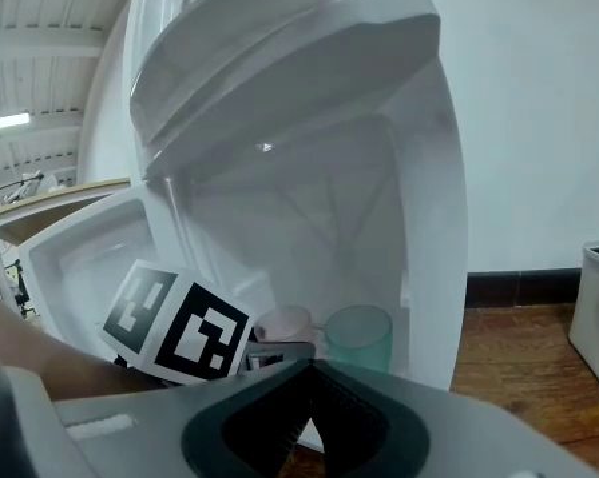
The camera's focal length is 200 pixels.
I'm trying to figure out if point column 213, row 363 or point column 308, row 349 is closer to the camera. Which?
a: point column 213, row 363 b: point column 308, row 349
a
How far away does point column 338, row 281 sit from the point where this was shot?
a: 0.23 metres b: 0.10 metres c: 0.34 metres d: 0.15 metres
c
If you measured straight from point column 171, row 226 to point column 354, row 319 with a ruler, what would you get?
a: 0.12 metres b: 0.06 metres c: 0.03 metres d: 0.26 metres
d
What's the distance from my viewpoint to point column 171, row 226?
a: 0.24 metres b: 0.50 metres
a
